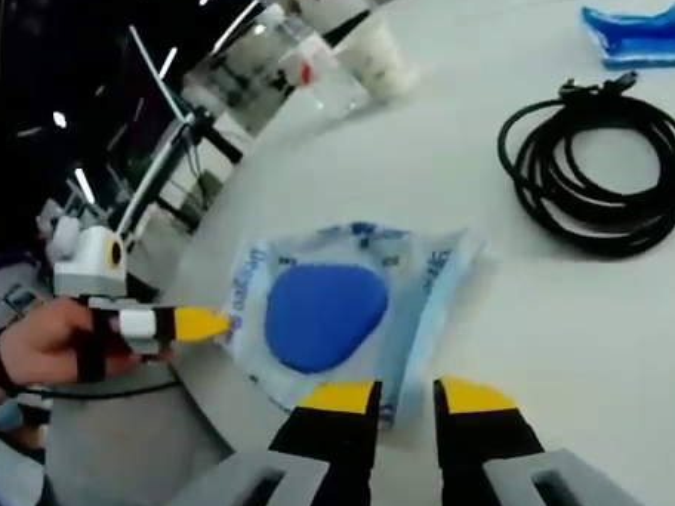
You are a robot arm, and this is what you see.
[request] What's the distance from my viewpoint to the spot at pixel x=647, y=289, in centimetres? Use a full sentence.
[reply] Seen from the camera, the spot at pixel x=647, y=289 lies at a depth of 8.1 centimetres.
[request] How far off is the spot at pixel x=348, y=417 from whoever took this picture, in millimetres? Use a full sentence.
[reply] Relative to the camera, the spot at pixel x=348, y=417 sits at a depth of 70 millimetres.
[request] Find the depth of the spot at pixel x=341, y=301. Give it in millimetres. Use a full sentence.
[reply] From the viewpoint of this photo, the spot at pixel x=341, y=301 is 185 millimetres away.
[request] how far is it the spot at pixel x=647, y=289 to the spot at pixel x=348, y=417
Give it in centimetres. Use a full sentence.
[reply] A straight line from the spot at pixel x=647, y=289 to the spot at pixel x=348, y=417 would be 12.6 centimetres long.
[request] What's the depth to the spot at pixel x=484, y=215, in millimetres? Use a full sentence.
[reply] In this image, the depth of the spot at pixel x=484, y=215 is roughly 161 millimetres.
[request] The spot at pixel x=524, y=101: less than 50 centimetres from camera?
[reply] yes
